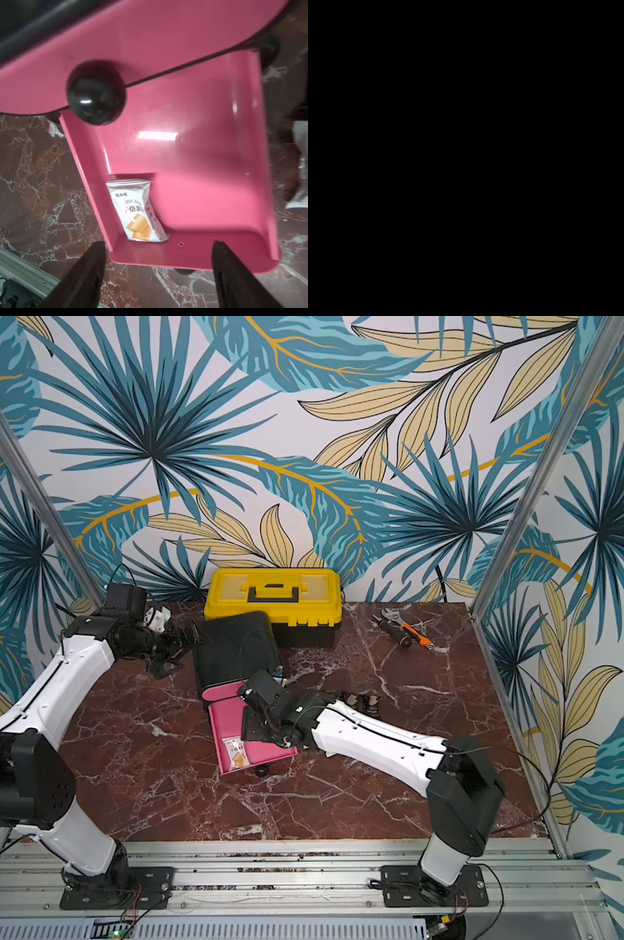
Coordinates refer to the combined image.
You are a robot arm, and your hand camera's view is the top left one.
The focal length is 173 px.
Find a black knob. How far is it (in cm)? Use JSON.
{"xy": [95, 91], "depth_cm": 8.2}
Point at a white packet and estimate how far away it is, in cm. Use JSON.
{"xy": [138, 210], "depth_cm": 18.9}
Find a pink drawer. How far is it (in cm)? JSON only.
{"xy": [195, 160], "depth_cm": 17.2}
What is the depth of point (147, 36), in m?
0.076
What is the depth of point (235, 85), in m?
0.139
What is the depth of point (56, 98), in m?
0.118
